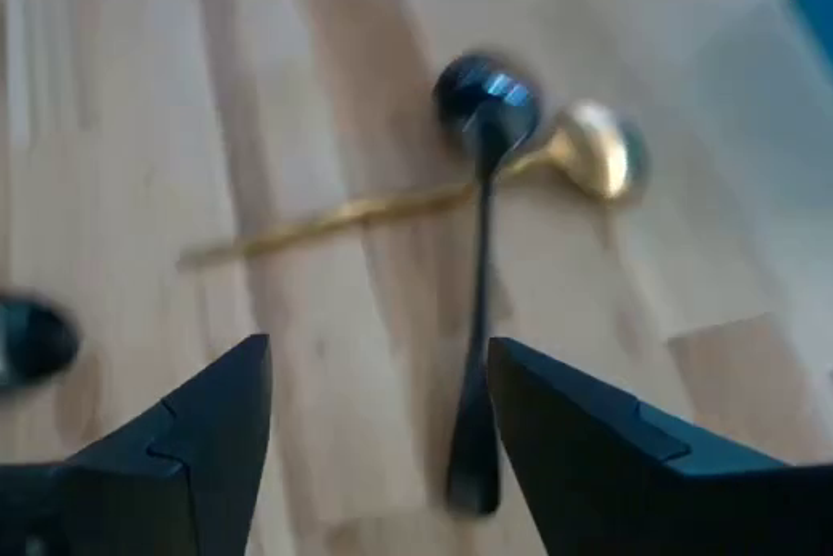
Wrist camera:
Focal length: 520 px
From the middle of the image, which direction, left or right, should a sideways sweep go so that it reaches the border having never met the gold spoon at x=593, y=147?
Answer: left
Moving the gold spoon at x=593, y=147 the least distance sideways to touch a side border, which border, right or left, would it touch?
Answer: right
